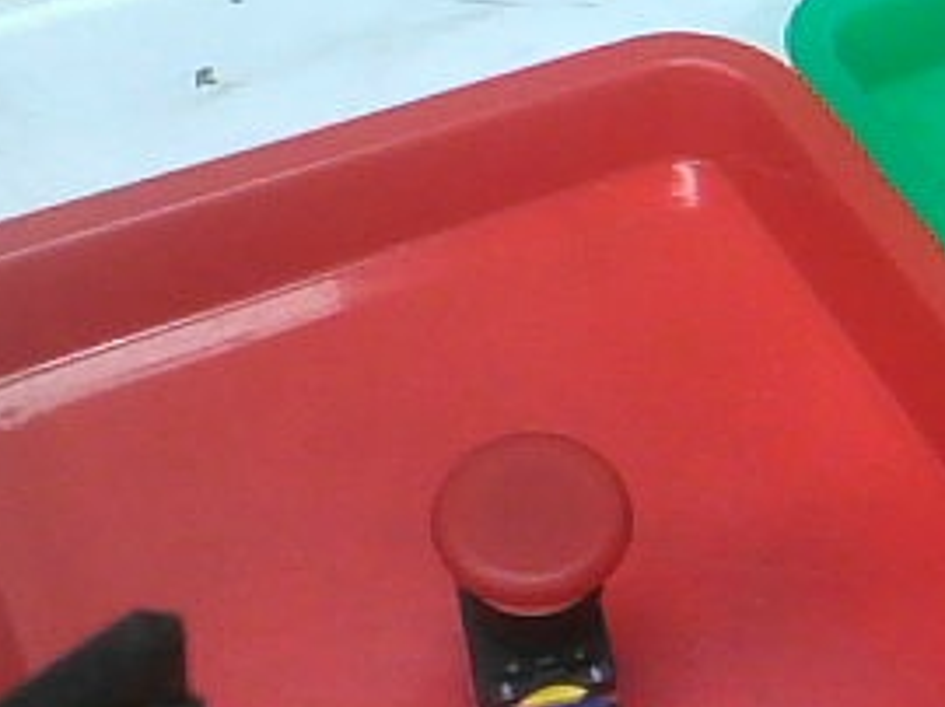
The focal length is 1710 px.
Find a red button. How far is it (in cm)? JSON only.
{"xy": [530, 516], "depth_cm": 32.2}
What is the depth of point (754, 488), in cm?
42.2
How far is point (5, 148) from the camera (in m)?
0.478
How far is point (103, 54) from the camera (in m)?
0.505
